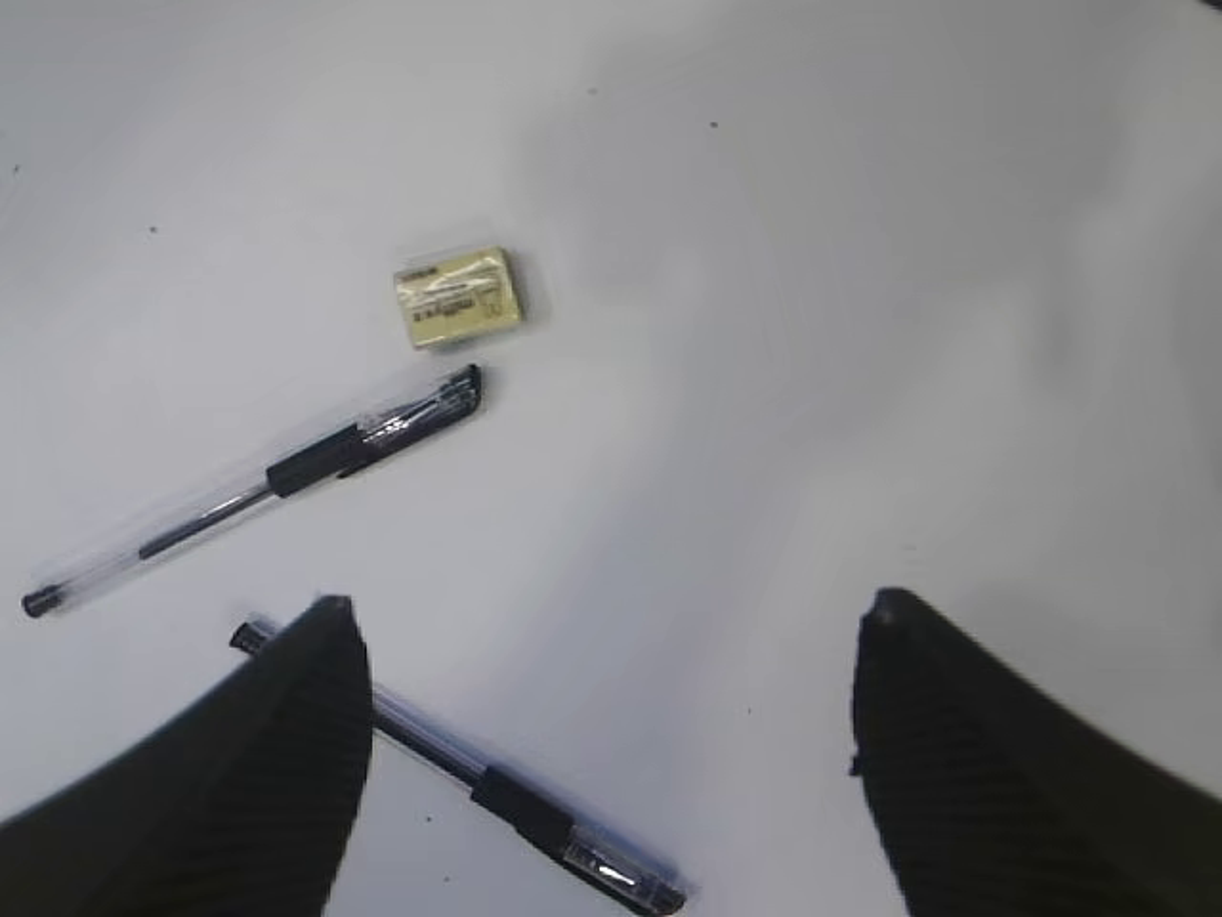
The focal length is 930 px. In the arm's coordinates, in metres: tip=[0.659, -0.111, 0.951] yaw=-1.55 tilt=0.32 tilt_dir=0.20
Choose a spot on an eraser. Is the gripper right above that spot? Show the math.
Eraser: pixel (461, 298)
Going straight down, the gripper lands at: (627, 449)
Error right in the image: about -0.046 m
Error up in the image: about 0.044 m
Image right, in the arm's axes = (cos(yaw), sin(yaw)) = (cos(-1.55), sin(-1.55)) = (0.021, -1.000)
Image up, in the arm's axes = (-sin(yaw), cos(yaw)) = (1.000, 0.021)
Move = error right * image right + error up * image up = -0.046 * (0.021, -1.000) + 0.044 * (1.000, 0.021) = (0.043, 0.047) m
New position = tip + move = (0.659, -0.111) + (0.043, 0.047) = (0.702, -0.064) m
Distance to move = sqrt(0.043^2 + 0.047^2) = 0.064 m
Lined up (within 0.02 m)? 0.064 >= 0.02, so no
